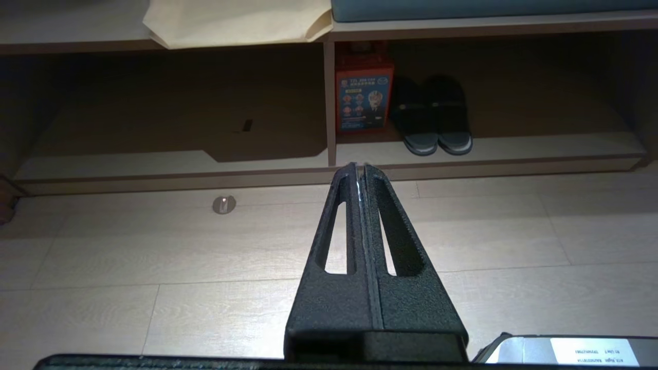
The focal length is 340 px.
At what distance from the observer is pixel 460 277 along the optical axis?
75.0 centimetres

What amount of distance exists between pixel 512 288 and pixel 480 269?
0.07m

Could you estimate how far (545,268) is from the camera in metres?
0.76

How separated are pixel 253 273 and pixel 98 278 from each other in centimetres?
35.3

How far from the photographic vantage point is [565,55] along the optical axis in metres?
1.05

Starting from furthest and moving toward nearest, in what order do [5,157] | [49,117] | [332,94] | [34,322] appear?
[49,117]
[5,157]
[34,322]
[332,94]

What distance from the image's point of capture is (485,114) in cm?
92.1

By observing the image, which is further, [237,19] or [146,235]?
[146,235]

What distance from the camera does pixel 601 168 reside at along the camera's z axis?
2.908ft

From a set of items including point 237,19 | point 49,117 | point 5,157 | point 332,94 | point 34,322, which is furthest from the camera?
point 49,117

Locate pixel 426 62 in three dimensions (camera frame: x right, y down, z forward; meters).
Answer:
(0.301, -0.393, 1.046)

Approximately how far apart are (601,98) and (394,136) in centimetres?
61.8

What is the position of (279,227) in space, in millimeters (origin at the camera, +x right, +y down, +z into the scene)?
(-126, 98, 821)

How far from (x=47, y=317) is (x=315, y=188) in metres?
0.66

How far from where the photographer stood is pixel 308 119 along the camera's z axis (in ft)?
3.01

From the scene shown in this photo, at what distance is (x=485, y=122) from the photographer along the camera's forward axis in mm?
906

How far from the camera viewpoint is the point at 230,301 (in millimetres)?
722

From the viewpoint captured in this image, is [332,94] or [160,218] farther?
[160,218]

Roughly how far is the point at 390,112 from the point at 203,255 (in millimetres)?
593

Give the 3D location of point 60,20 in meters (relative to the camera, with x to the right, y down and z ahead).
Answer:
(-0.463, -0.286, 0.568)

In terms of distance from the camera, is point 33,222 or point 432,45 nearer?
point 33,222

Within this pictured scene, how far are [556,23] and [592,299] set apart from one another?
0.57 metres

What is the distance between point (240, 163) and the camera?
842mm
